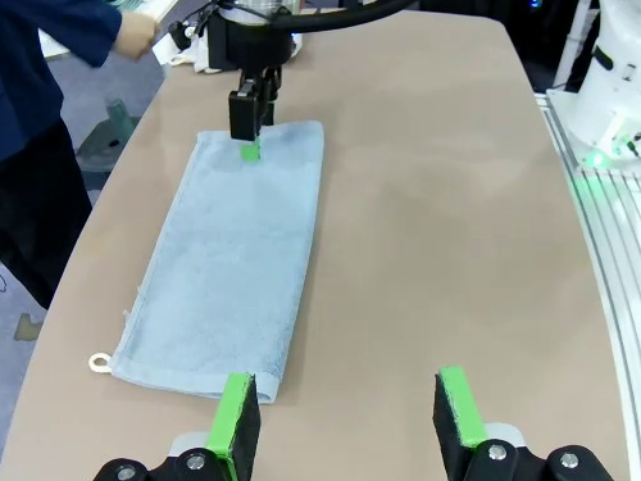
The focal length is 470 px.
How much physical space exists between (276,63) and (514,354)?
0.384 metres

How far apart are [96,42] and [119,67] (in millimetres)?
2301

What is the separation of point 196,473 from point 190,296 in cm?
38.0

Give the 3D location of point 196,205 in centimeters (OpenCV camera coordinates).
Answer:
(-14.6, -4.2, 53.6)

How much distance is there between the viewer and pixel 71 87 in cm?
245.9

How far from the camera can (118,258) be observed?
49.8 cm

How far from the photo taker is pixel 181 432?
0.372 metres

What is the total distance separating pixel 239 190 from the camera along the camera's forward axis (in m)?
0.546

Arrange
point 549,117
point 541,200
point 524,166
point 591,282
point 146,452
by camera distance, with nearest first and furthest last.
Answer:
1. point 146,452
2. point 591,282
3. point 541,200
4. point 524,166
5. point 549,117

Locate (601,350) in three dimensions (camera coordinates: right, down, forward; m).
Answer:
(0.276, 0.105, 0.390)

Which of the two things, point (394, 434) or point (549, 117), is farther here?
point (549, 117)

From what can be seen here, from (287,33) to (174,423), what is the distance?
1.303 ft

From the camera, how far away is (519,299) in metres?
0.433

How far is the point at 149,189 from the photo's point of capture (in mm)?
565

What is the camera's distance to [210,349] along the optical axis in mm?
420

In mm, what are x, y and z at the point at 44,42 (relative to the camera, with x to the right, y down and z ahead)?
(-693, -501, 951)

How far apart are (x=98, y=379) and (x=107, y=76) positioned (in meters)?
2.593

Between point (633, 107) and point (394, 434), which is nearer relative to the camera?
point (394, 434)

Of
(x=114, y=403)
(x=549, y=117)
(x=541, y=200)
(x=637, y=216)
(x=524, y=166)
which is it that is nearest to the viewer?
(x=114, y=403)

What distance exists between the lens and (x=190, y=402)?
15.37 inches

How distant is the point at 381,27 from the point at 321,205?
462 millimetres

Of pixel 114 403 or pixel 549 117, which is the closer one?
pixel 114 403

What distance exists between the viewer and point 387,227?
0.499m
